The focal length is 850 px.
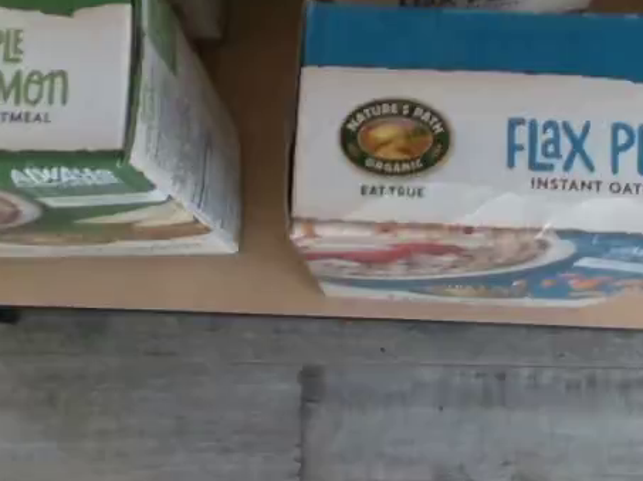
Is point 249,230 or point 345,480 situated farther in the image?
point 345,480

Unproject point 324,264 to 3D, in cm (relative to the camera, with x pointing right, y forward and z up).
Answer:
(0.1, 28.7, -0.8)

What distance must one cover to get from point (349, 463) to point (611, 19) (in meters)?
0.331

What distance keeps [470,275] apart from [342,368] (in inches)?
8.33

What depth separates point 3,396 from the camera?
0.512 m

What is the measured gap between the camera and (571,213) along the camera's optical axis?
0.720 feet

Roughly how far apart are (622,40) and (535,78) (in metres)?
0.025

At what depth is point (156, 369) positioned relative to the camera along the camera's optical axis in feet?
1.663

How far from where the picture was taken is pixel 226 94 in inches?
17.23

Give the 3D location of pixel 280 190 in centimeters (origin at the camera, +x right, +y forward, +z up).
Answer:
(-2.1, 43.1, 2.5)

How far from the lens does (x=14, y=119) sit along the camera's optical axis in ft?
0.765

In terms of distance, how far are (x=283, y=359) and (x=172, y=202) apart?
0.232m

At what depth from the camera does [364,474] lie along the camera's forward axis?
0.492 m

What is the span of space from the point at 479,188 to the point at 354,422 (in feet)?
0.981

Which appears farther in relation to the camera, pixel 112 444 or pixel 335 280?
pixel 112 444

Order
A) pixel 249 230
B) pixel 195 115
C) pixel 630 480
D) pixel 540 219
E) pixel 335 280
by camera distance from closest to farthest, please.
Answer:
pixel 540 219
pixel 195 115
pixel 335 280
pixel 249 230
pixel 630 480

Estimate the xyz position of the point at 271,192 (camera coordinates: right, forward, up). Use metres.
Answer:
(-0.025, 0.431, 0.024)

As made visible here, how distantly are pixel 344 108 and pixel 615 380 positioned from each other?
32.7 centimetres

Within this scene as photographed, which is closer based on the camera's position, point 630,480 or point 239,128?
point 239,128

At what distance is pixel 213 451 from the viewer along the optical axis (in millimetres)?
500

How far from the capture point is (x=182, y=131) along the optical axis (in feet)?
0.945

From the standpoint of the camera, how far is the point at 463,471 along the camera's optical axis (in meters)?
0.488

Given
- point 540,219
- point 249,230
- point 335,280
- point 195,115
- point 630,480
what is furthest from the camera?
point 630,480
